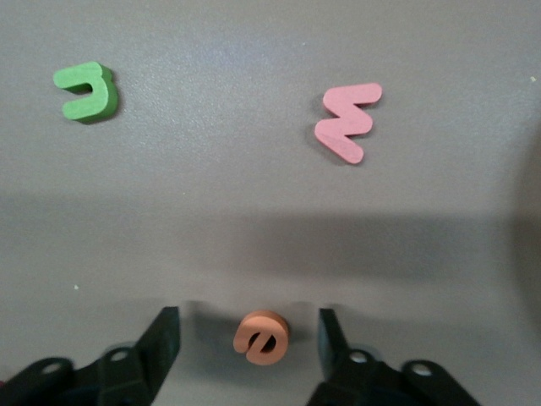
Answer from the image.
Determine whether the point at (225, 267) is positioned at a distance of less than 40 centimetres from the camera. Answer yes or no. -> Yes.
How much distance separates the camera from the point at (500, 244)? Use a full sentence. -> Measured from the camera, the point at (500, 244) is 15.3 centimetres away.
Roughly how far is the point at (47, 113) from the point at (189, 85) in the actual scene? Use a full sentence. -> A straight line from the point at (47, 113) to the point at (189, 85) would be 7.3 centimetres long.
